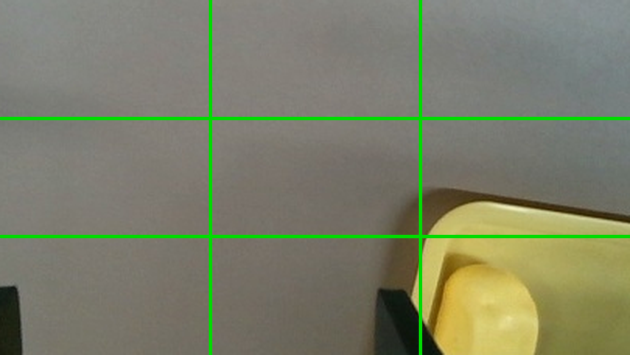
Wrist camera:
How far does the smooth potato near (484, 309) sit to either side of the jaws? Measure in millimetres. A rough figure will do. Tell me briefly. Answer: My estimate is 169 mm right.
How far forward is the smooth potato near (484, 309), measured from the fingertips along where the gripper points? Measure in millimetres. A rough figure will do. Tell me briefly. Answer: 212 mm in the pointing direction.
